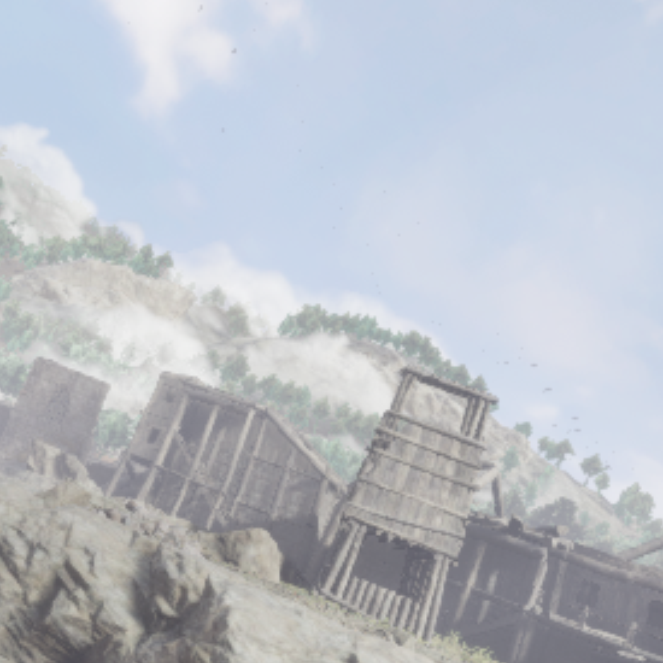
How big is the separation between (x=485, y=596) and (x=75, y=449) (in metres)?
35.9

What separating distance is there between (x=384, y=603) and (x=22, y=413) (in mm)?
40237

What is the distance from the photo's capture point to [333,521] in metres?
36.5

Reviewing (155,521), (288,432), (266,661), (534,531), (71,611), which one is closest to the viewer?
(266,661)

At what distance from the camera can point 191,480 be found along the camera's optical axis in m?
44.6

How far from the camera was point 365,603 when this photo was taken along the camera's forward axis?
24.7 m

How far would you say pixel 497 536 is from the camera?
31.2 metres

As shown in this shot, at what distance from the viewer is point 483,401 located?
89.9 feet

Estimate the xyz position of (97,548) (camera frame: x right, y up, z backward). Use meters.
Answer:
(-5.97, -5.61, -18.60)

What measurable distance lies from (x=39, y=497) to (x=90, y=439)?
41.5 m

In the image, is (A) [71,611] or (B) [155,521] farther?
(B) [155,521]

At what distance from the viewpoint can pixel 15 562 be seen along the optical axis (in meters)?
17.8

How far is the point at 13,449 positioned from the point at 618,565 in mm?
42144

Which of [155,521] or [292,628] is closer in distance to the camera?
[292,628]

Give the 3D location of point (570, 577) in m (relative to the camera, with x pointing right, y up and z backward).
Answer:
(8.93, -9.78, -31.77)

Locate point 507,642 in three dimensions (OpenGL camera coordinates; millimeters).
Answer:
(6560, -12330, -31286)

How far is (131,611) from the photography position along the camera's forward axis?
1766cm

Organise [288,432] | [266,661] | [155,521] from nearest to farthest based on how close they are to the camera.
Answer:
[266,661]
[155,521]
[288,432]

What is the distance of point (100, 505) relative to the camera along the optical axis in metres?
22.5

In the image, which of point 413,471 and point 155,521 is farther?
point 413,471

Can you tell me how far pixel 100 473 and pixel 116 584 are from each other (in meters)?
38.7

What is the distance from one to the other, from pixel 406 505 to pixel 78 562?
456 inches

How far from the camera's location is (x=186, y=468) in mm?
47371
